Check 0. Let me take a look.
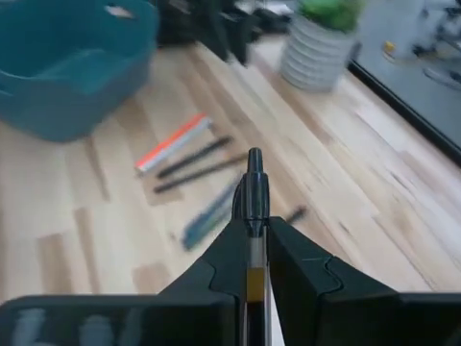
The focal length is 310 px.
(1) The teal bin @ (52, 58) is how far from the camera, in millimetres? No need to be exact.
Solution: 548mm
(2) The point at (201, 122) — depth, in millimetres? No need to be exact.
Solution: 529mm
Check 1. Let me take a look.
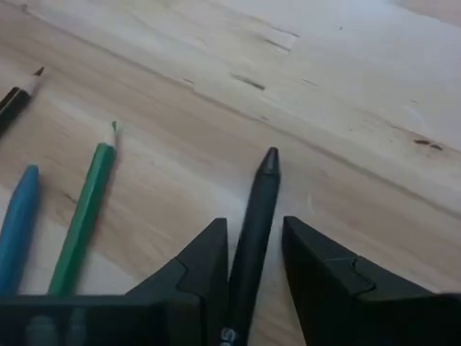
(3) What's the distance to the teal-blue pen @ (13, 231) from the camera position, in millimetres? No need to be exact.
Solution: 107mm
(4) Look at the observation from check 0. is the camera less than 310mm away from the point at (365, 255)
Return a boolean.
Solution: false
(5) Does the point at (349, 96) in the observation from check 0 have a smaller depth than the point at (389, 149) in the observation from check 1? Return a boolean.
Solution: false
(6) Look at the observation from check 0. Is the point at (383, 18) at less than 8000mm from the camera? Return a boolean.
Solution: true
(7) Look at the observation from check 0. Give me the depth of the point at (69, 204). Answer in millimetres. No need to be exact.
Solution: 388mm
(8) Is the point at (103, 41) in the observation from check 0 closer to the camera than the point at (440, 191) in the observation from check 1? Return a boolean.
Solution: false
